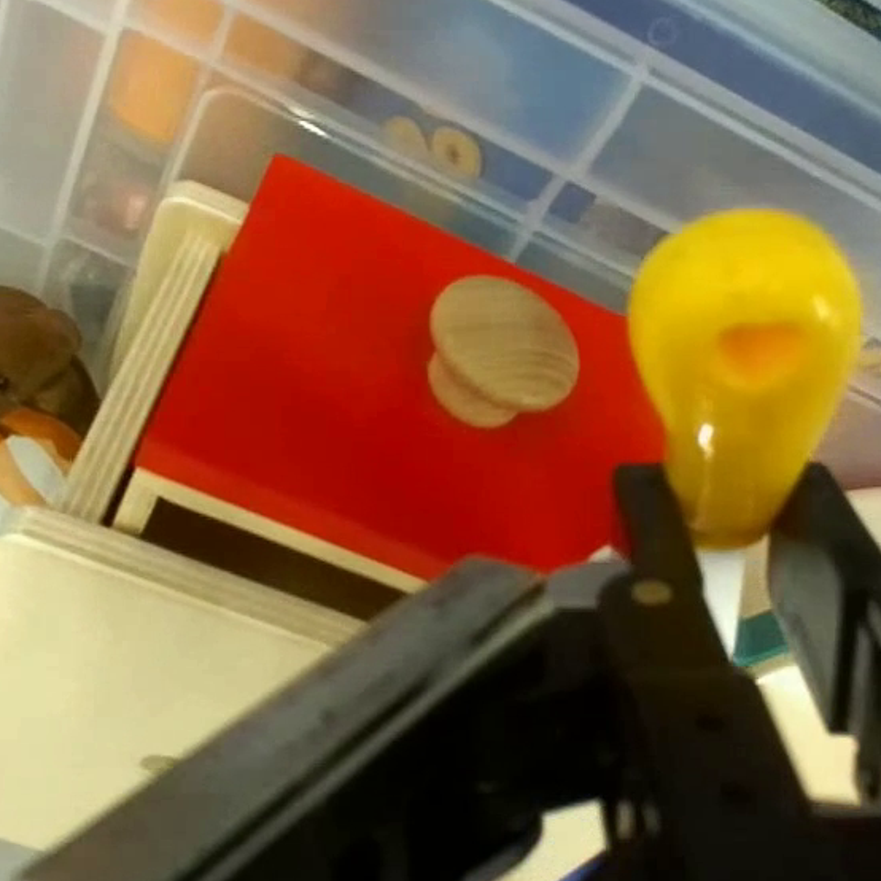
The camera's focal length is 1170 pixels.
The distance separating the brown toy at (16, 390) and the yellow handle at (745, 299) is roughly two hundred twenty-eight millimetres.
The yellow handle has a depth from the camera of one hundred forty-two millimetres.
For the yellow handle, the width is twenty-seven millimetres.
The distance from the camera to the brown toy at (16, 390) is three hundred five millimetres.
